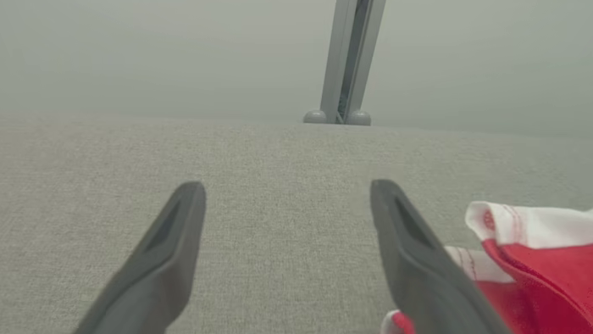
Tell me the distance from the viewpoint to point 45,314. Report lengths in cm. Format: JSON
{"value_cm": 20.5}

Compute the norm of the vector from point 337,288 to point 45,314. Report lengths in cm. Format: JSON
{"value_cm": 15.1}

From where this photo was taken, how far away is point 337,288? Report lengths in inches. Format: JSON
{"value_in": 9.2}

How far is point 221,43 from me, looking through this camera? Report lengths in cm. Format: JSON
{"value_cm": 63.2}

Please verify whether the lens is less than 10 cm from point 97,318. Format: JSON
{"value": true}

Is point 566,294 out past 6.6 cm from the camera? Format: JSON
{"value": true}

